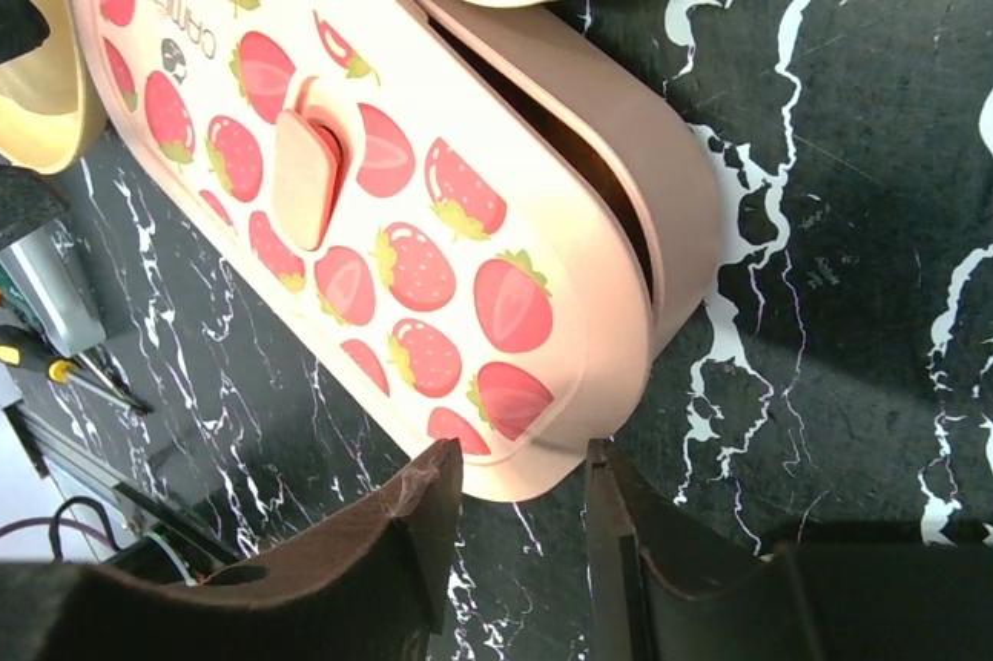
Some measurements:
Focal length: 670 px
* **side offset the yellow plate at <25, 103> (inches):** left by 8.7
